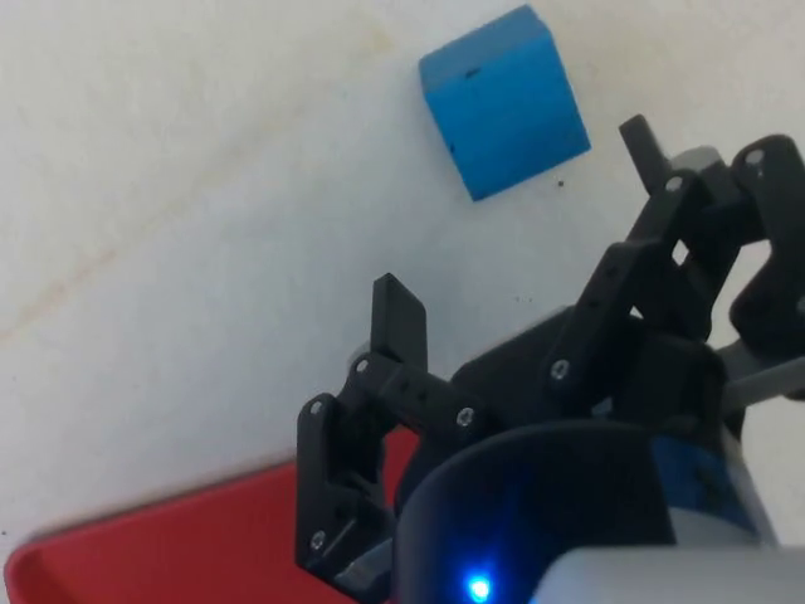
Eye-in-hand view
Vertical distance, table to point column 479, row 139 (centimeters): 6
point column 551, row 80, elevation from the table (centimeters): 6
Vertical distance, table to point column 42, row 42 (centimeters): 0
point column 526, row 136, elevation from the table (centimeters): 6
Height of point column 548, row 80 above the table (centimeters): 6
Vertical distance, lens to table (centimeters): 33
